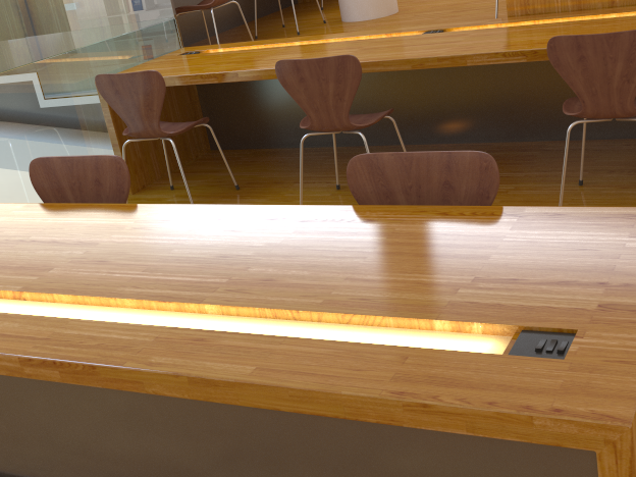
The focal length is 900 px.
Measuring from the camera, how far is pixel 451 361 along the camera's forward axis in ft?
4.55

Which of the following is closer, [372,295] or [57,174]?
[372,295]

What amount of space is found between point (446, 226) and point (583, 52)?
150cm

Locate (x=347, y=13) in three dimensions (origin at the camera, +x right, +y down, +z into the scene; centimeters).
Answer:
(21, -164, 655)

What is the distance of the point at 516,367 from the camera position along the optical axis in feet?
4.38

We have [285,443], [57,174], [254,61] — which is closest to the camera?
[285,443]

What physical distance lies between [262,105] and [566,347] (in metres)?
3.81

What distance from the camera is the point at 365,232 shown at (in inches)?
77.0

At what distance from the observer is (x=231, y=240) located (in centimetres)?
207

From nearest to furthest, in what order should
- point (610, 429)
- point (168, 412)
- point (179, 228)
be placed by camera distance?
point (610, 429) < point (168, 412) < point (179, 228)

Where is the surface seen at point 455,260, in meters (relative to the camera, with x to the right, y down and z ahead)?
(0.26, 0.04, 1.73)

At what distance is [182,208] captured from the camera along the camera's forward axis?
235 cm

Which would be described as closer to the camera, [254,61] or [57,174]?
[57,174]

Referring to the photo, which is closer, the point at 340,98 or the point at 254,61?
the point at 340,98

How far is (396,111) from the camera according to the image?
463cm

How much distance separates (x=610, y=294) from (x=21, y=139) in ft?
11.2

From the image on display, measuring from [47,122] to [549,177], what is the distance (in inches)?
94.0

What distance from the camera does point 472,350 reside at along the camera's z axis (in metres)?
1.45

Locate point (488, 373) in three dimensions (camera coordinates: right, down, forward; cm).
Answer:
(25, 20, 134)

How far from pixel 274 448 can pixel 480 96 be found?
10.4ft

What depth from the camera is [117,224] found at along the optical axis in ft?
7.62

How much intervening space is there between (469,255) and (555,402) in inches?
21.5

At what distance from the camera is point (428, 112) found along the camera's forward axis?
14.9ft
